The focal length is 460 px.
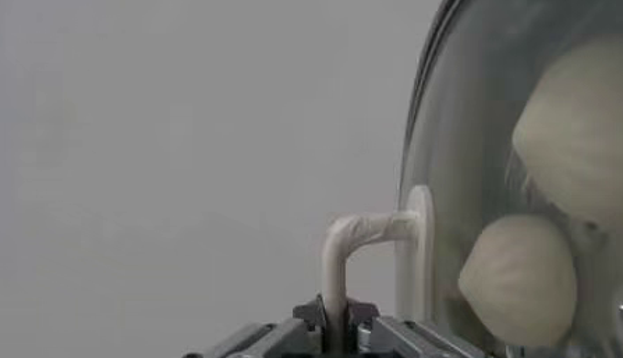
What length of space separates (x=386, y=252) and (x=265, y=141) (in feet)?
0.622

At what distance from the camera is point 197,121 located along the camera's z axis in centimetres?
52.5

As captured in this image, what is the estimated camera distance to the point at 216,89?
52.9 cm

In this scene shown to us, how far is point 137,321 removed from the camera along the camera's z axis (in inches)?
19.89

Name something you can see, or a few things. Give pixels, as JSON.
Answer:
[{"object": "cover", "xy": [554, 208]}, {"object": "clear glass lid", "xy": [471, 153]}]

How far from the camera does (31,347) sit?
496mm

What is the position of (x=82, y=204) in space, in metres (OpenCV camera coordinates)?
(-0.258, 0.028, 0.510)

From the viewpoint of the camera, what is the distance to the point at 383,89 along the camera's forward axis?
541 mm

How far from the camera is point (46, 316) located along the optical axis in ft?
1.640

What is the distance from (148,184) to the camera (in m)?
0.517

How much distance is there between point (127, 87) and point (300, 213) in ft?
0.799

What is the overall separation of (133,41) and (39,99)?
0.123 metres

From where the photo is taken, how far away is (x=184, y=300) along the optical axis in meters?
0.510

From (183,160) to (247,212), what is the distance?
9.3 centimetres

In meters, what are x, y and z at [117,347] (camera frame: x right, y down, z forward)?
(-0.218, 0.189, 0.502)
